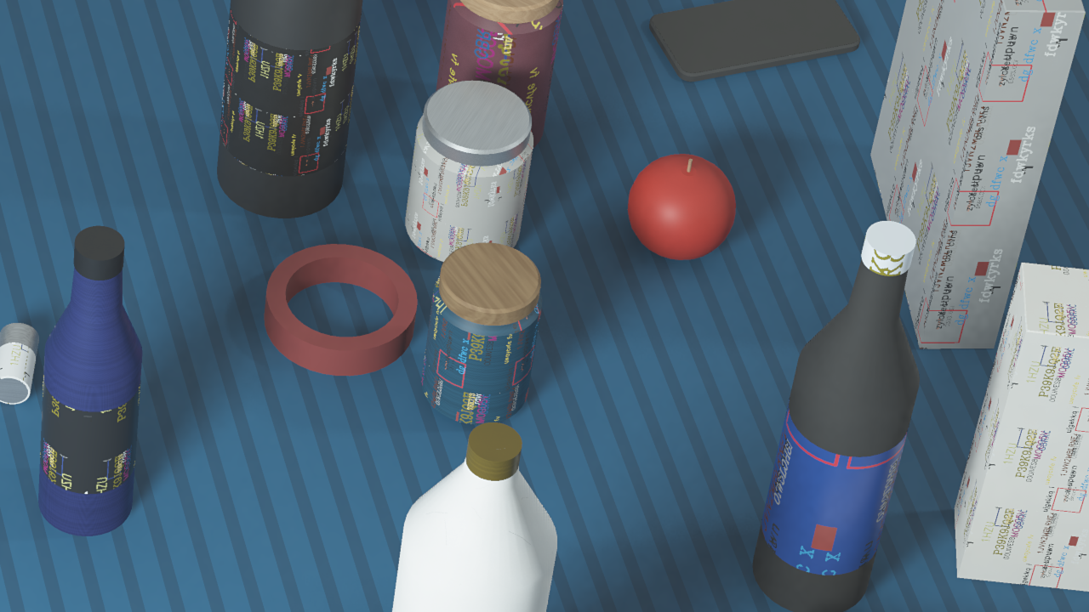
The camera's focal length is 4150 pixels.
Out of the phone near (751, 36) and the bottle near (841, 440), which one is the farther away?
The phone.

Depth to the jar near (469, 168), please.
~278 centimetres.

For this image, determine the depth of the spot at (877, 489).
~258 centimetres.

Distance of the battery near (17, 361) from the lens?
~270 centimetres.

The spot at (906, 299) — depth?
~287 centimetres.

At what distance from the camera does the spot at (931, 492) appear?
~274 centimetres.

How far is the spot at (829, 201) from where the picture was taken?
~294 centimetres.

